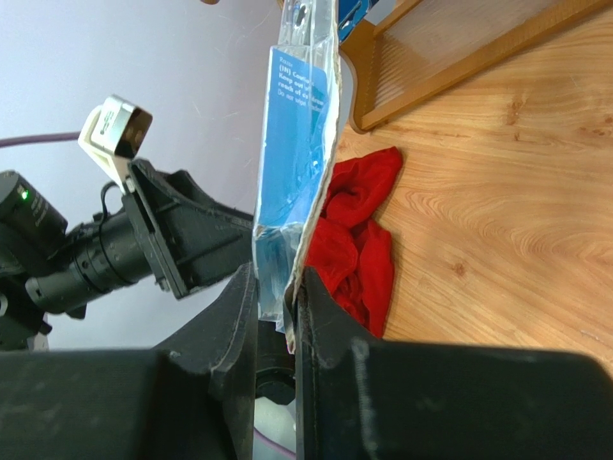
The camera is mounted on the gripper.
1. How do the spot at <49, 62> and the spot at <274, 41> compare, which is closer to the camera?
the spot at <49, 62>
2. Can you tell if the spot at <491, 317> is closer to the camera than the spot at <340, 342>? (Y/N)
N
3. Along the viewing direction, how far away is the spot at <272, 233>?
4.7 in
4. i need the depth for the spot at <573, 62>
15.4 in
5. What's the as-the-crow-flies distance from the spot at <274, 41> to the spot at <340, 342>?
27.2 in
